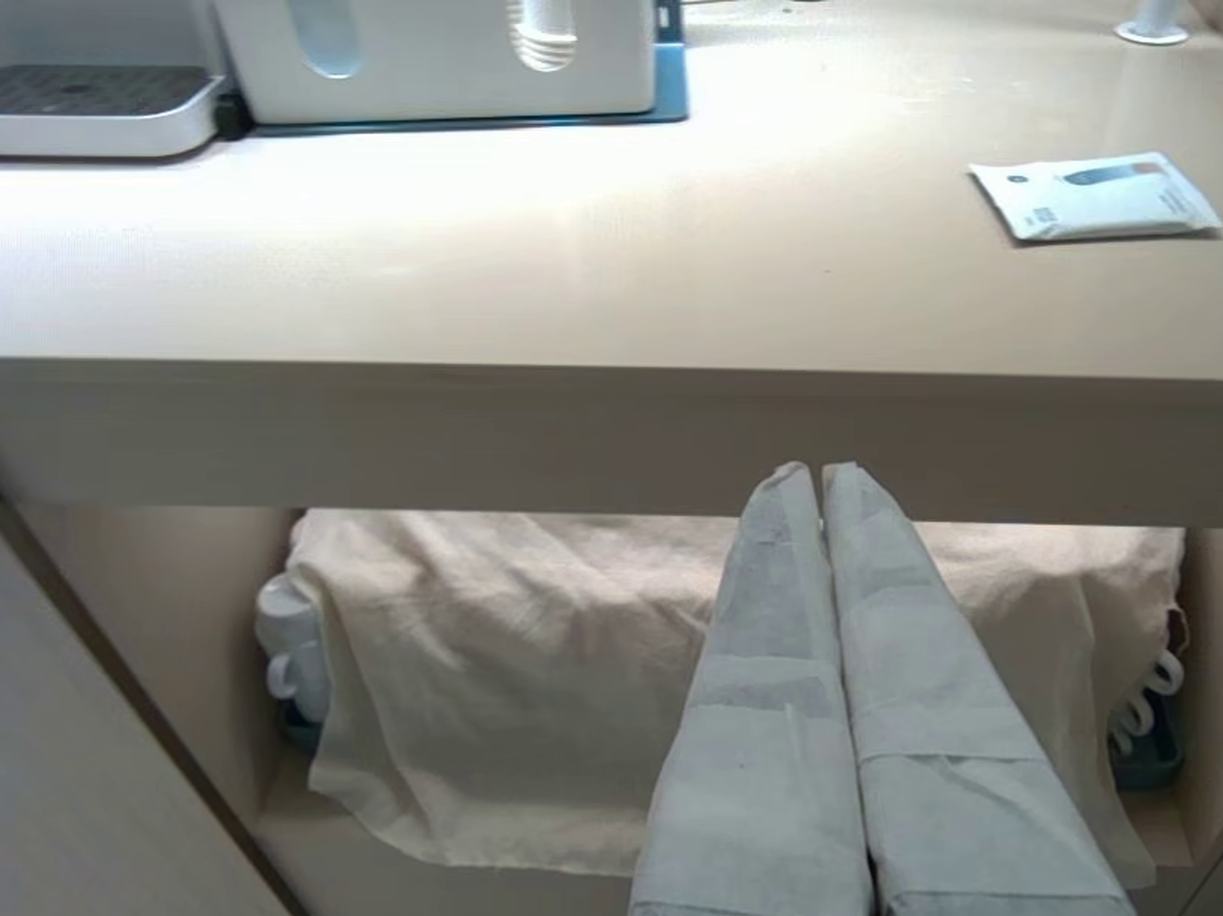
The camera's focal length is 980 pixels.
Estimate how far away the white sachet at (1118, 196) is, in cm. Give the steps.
Actual size ≈ 12.2 cm
Endpoints: (994, 205), (1198, 191)
Size in the image = sqrt((1198 - 994)^2 + (205 - 191)^2) = 204 px
Depth = focal length * actual size / size in the image = 980 * 12.2 / 204 = 58.6 cm
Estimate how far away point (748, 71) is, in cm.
75.1
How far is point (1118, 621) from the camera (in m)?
0.769
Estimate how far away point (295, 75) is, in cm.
64.6
